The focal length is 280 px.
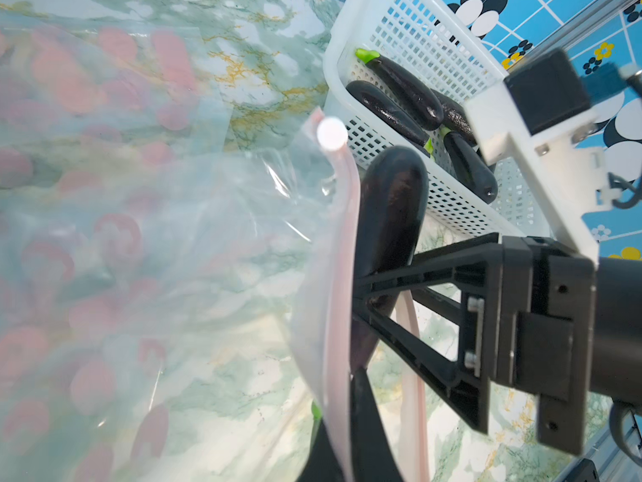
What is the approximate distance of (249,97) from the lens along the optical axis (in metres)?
0.320

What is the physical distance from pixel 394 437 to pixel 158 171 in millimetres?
341

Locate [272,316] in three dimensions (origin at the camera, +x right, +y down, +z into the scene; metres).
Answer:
(-0.045, 0.066, 0.280)

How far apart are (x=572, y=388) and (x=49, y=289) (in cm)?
30.1

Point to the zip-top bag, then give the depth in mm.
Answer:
(189, 228), 265 mm

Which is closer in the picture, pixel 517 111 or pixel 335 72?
pixel 517 111

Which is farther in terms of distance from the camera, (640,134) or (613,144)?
(613,144)

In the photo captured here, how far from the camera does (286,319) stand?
0.285 m

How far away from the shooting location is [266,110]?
0.326 m

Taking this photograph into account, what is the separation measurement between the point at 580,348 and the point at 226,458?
0.254 meters

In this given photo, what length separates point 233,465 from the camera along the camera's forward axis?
242mm

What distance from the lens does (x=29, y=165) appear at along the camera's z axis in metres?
0.227

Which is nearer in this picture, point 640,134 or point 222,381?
point 222,381

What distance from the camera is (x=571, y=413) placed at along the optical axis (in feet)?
0.298

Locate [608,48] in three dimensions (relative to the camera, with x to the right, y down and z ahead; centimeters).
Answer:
(62.0, -38.8, 53.3)

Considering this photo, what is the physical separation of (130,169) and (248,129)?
0.116 metres

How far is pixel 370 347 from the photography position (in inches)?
6.51

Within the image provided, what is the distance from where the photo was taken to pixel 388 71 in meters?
0.389
